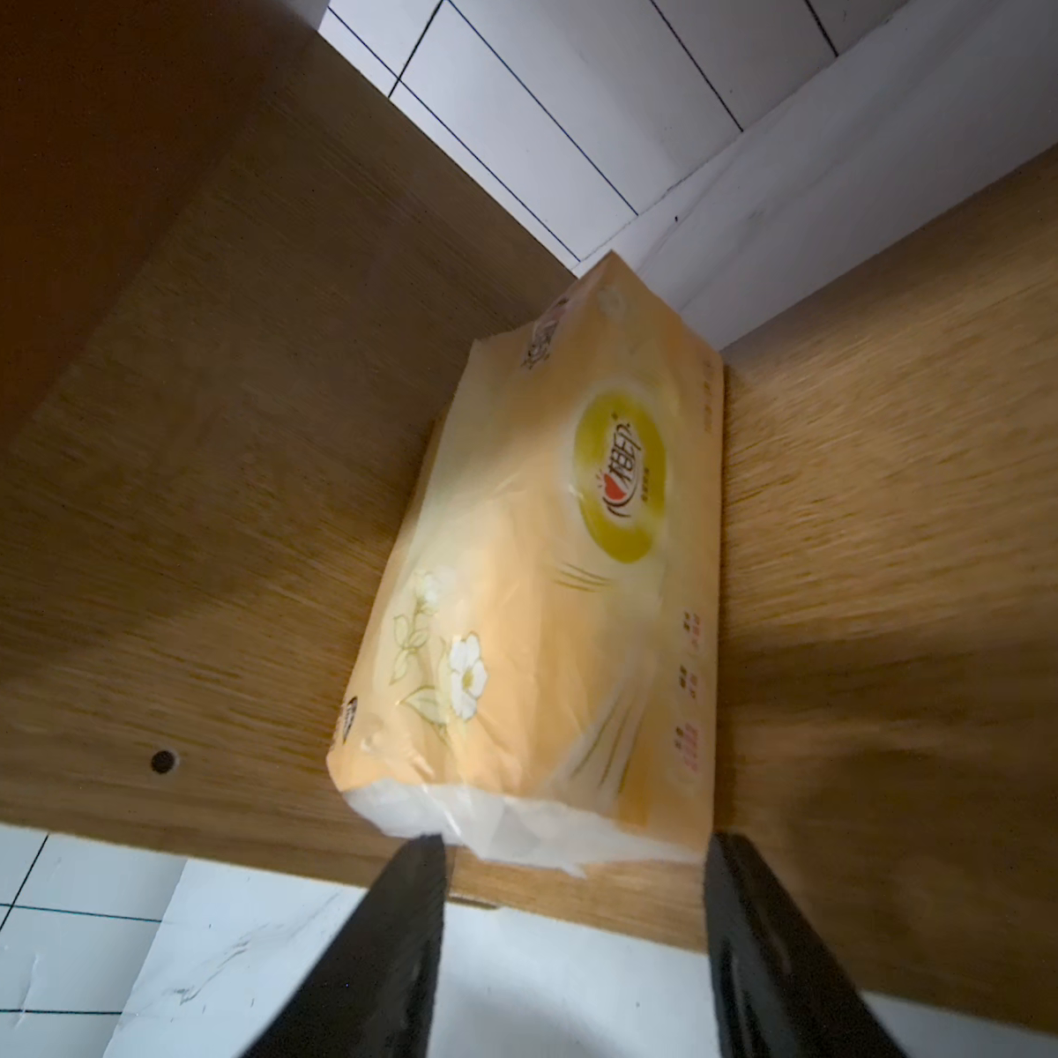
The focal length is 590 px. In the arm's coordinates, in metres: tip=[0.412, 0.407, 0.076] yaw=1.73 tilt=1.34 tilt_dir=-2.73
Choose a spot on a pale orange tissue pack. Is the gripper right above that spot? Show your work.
Pale orange tissue pack: at (555, 587)
Spot straight below the gripper: (729, 913)
Error right in the image ≈ 0.007 m (measured parallel to the ground, though from here the point appears left of the landing spot)
Error up in the image ≈ 0.042 m
Image right, in the arm's axes = (cos(yaw), sin(yaw)) = (cos(1.73), sin(1.73)) = (-0.159, 0.987)
Image up, in the arm's axes = (-sin(yaw), cos(yaw)) = (-0.987, -0.159)
Move = error right · image right + error up · image up = 0.007 · (-0.159, 0.987) + 0.042 · (-0.987, -0.159) = (-0.043, 0.000) m
Target = tip + move = (0.412, 0.407) + (-0.043, 0.000) = (0.369, 0.407) m
Length of the move = √((-0.043)² + 0.000²) = 0.043 m
Lined up (within 0.02 m)? 0.043 ≥ 0.02, so no
